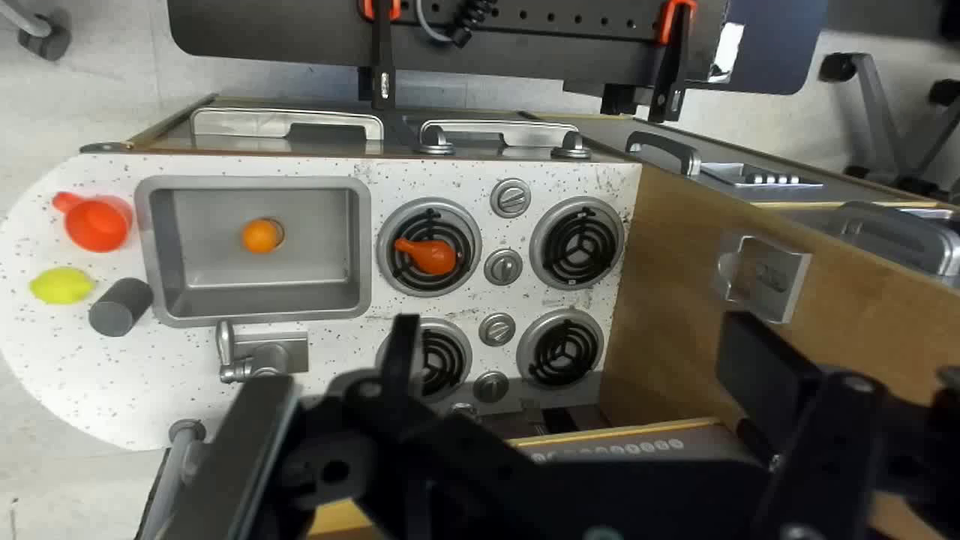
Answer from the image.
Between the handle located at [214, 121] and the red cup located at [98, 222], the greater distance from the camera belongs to the handle.
